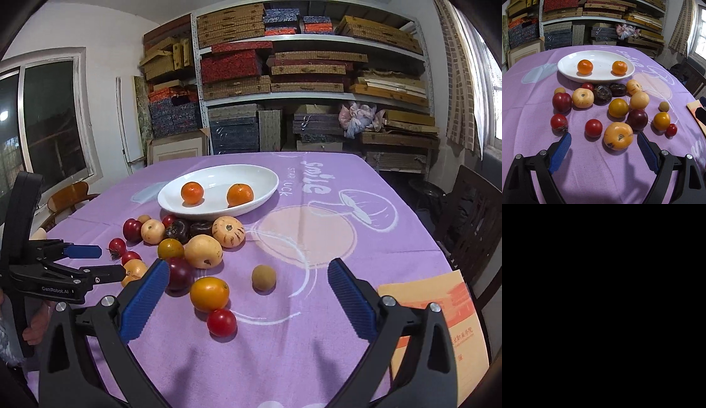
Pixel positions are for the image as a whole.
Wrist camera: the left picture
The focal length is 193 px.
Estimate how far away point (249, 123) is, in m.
1.411
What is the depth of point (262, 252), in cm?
25.8
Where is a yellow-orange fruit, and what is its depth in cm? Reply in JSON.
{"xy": [209, 293], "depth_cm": 16.7}
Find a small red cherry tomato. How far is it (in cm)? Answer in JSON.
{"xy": [221, 322], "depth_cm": 14.8}
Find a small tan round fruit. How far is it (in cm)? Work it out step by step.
Position in the image: (263, 277)
Opposite edges: (251, 278), (276, 278)
Size in the image = 276 - 251 = 25 px
Physical size ≈ 2.7 cm
Distance from the camera = focal length × physical size / size in the image = 193 × 2.7 / 25 = 20.8 cm
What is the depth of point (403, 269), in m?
0.183
